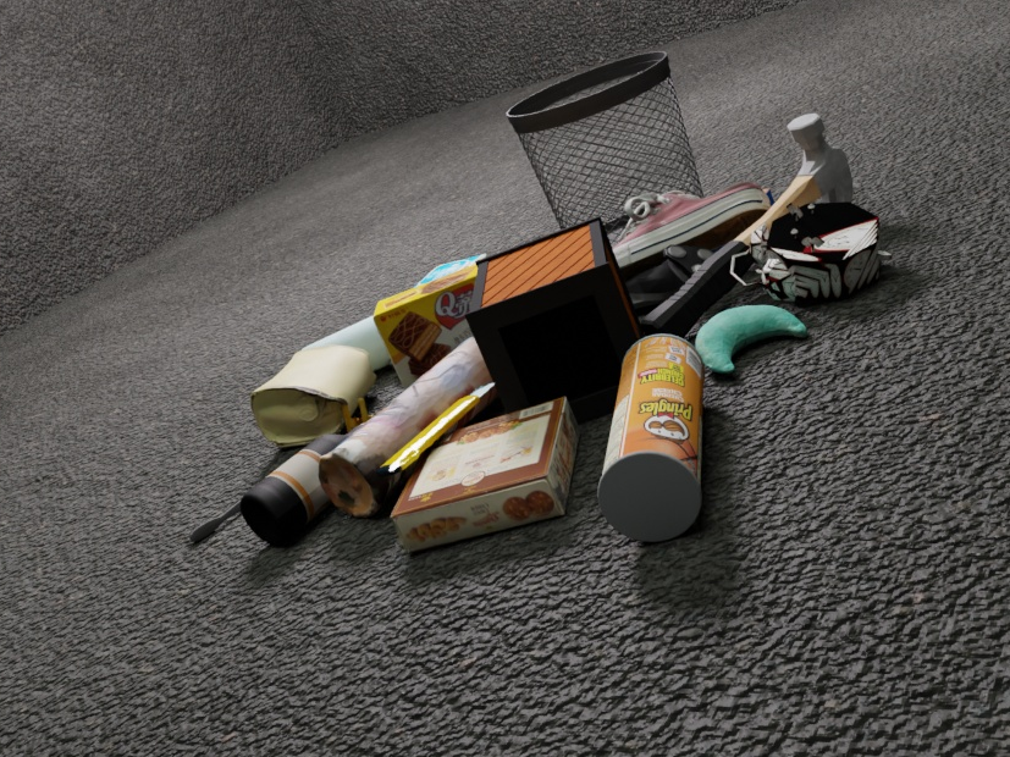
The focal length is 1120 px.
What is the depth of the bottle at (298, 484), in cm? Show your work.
Edges: (244, 519), (345, 436)
Real size parallel to the image plane ~ 13.0 cm
Size in pixels = sqrt((345 - 244)**2 + (519 - 436)**2) = 131 px
Depth = focal length * real size / size in pixels = 1120 * 13.0 / 131 = 111.1 cm
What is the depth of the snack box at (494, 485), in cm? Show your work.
Edges: (393, 509), (576, 452)
Real size parallel to the image plane ~ 16.8 cm
Size in pixels = sqrt((576 - 393)**2 + (509 - 452)**2) = 192 px
Depth = focal length * real size / size in pixels = 1120 * 16.8 / 192 = 98.0 cm
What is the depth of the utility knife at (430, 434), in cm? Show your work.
Edges: (386, 473), (494, 383)
Real size parallel to the image plane ~ 13.1 cm
Size in pixels = sqrt((494 - 386)**2 + (473 - 383)**2) = 141 px
Depth = focal length * real size / size in pixels = 1120 * 13.1 / 141 = 104.1 cm
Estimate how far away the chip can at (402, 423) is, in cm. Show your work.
Edges: (331, 501), (485, 363)
Real size parallel to the image plane ~ 20.5 cm
Size in pixels = sqrt((485 - 331)**2 + (501 - 363)**2) = 207 px
Depth = focal length * real size / size in pixels = 1120 * 20.5 / 207 = 110.9 cm
